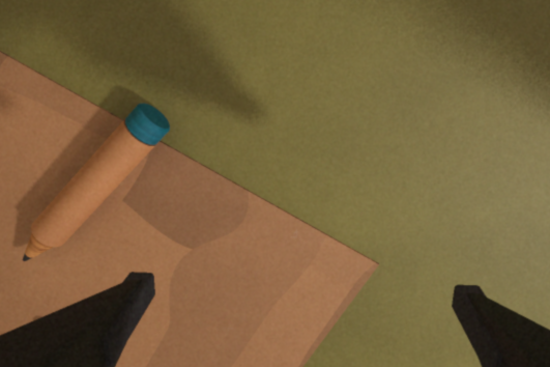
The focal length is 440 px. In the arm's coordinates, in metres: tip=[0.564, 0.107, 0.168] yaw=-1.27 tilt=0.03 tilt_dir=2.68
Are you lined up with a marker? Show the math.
Marker: pixel (97, 178)
Going straight down, the gripper lands at: (309, 190)
Gap right in the image ≈ -0.095 m
Gap up in the image ≈ 0.007 m
Image right, in the arm's axes = (cos(yaw), sin(yaw)) = (cos(-1.27), sin(-1.27)) = (0.296, -0.955)
Image up, in the arm's axes = (-sin(yaw), cos(yaw)) = (0.955, 0.296)
Move = gap right × image right + gap up × image up = -0.095 × (0.296, -0.955) + 0.007 × (0.955, 0.296) = (-0.021, 0.093) m
New position = tip + move = (0.564, 0.107) + (-0.021, 0.093) = (0.543, 0.200) m
Length of the move = √((-0.021)² + 0.093²) = 0.095 m
Lined up (within 0.02 m)? 0.095 ≥ 0.02, so no
